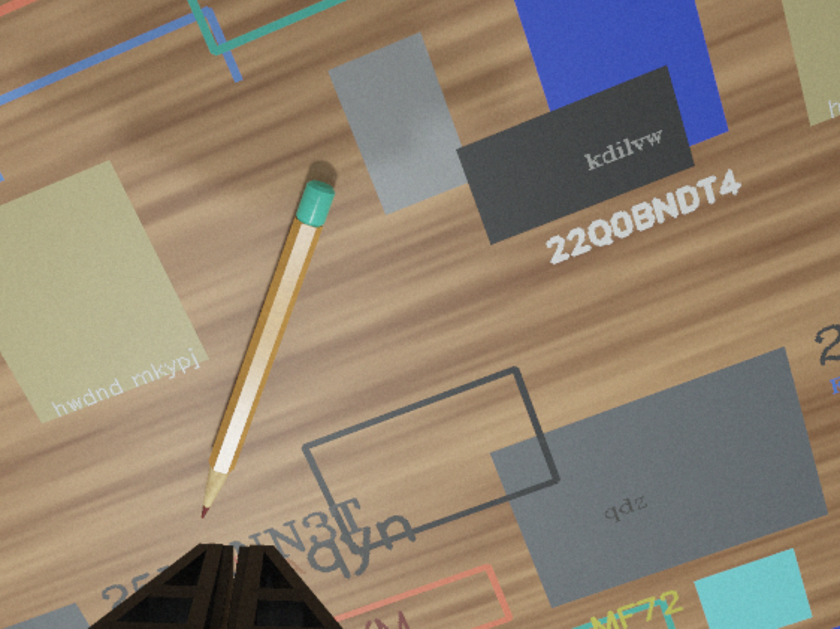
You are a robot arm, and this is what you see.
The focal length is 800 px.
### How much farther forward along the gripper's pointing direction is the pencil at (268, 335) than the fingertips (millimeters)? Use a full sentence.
Counting only the direction the gripper points, the pencil at (268, 335) is ahead of the jaw tips by 107mm.

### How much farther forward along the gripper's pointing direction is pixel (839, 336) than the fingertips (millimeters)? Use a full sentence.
Counting only the direction the gripper points, pixel (839, 336) is ahead of the jaw tips by 118mm.

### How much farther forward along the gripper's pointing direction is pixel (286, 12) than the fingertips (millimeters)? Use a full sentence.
Counting only the direction the gripper points, pixel (286, 12) is ahead of the jaw tips by 113mm.

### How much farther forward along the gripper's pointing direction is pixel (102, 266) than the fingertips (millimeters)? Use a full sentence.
Counting only the direction the gripper points, pixel (102, 266) is ahead of the jaw tips by 113mm.

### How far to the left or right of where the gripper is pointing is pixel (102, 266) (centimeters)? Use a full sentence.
Seen from the wrist camera, pixel (102, 266) is offset from the fingertips by 4.9cm left.

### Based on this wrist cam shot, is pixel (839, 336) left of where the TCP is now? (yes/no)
No.

